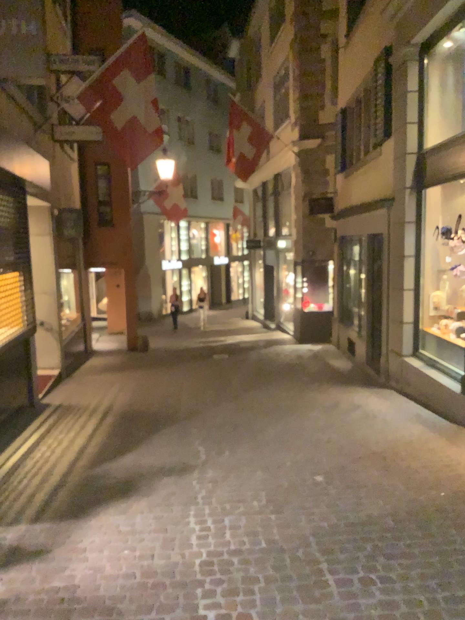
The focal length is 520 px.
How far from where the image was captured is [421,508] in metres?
3.62

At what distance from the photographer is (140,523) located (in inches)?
137

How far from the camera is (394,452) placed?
4715 mm

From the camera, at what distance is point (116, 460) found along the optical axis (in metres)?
4.71

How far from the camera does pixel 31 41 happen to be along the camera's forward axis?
4.08 m

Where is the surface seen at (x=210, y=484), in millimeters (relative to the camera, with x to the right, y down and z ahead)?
(-165, 1443, 4148)

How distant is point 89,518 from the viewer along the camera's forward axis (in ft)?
11.7

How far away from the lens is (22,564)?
9.86 ft

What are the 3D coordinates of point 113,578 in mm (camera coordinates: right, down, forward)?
(-642, 1505, 2844)

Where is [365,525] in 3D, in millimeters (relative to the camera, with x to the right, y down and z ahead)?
(875, 1449, 3395)

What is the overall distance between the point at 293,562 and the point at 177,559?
26.5 inches

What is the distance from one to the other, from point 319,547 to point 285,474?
1.17 meters

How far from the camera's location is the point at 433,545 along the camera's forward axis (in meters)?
3.13

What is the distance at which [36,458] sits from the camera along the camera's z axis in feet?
15.7
